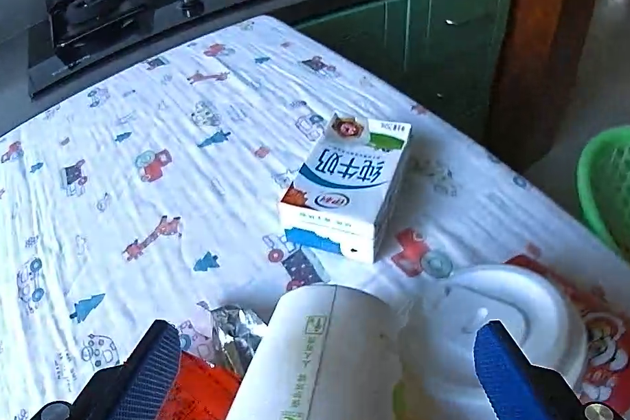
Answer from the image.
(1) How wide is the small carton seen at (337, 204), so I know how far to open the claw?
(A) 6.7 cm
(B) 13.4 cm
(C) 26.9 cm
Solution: (A) 6.7 cm
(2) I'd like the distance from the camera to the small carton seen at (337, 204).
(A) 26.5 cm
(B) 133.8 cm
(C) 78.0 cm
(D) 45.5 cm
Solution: (A) 26.5 cm
